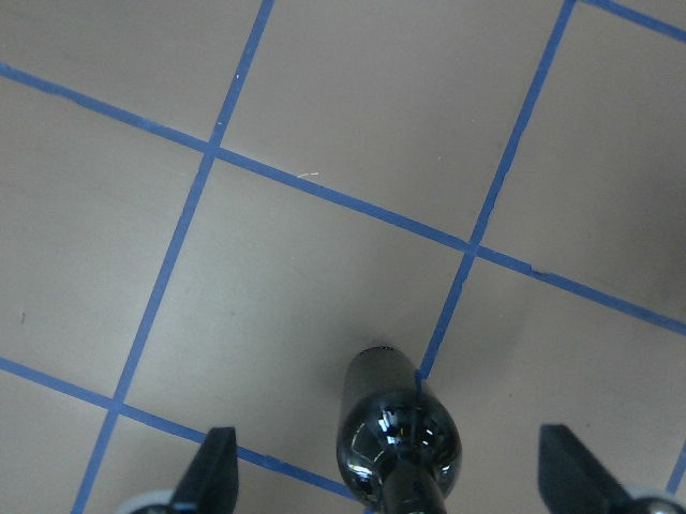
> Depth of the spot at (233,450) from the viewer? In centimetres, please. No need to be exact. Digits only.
14
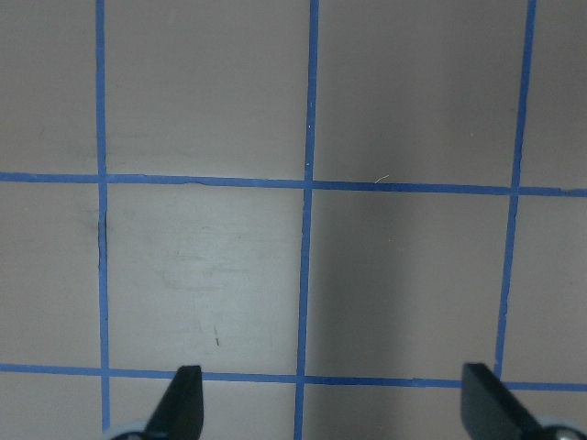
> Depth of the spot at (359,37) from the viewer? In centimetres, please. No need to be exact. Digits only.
48
